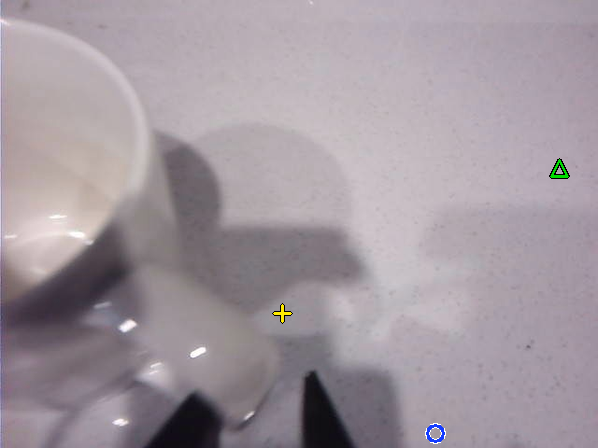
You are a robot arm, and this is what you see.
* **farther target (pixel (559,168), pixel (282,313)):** Pixel (559,168).
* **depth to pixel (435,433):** 154 mm.
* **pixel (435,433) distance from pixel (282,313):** 70 mm.
